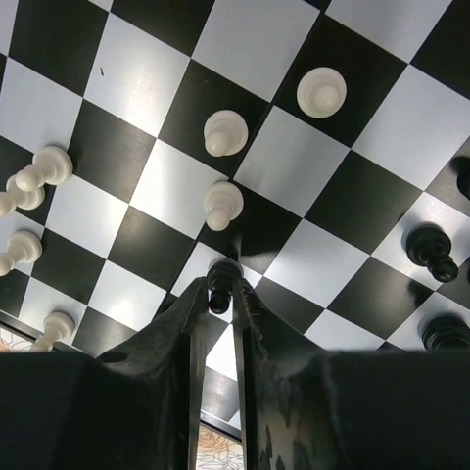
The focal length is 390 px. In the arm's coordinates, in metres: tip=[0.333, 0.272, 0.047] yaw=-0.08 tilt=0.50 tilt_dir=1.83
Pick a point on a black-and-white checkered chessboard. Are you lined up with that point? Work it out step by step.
Black-and-white checkered chessboard: pixel (117, 82)
Where the gripper would land: (217, 289)
Offset right in the picture: about -0.039 m
Offset up in the picture: about 0.075 m
Picture right, in the arm's axes = (cos(yaw), sin(yaw)) = (cos(-0.08), sin(-0.08)) = (0.997, -0.080)
Picture up, in the arm's axes = (-sin(yaw), cos(yaw)) = (0.080, 0.997)
Move = offset right * picture right + offset up * picture up = -0.039 * (0.997, -0.080) + 0.075 * (0.080, 0.997) = (-0.033, 0.078) m
Target = tip + move = (0.333, 0.272) + (-0.033, 0.078) = (0.300, 0.350) m
Distance to move = sqrt((-0.033)^2 + 0.078^2) = 0.085 m
Lined up (within 0.02 m)? 0.085 >= 0.02, so no
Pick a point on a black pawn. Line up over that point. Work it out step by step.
Black pawn: pixel (428, 244)
Where the gripper would land: (217, 289)
Offset right in the picture: about 0.077 m
Offset up in the picture: about 0.018 m
Picture right, in the arm's axes = (cos(yaw), sin(yaw)) = (cos(-0.08), sin(-0.08)) = (0.997, -0.080)
Picture up, in the arm's axes = (-sin(yaw), cos(yaw)) = (0.080, 0.997)
Move = offset right * picture right + offset up * picture up = 0.077 * (0.997, -0.080) + 0.018 * (0.080, 0.997) = (0.078, 0.012) m
Target = tip + move = (0.333, 0.272) + (0.078, 0.012) = (0.411, 0.284) m
Distance to move = sqrt(0.078^2 + 0.012^2) = 0.079 m
Lined up already (within 0.02 m)? 0.079 >= 0.02, so no
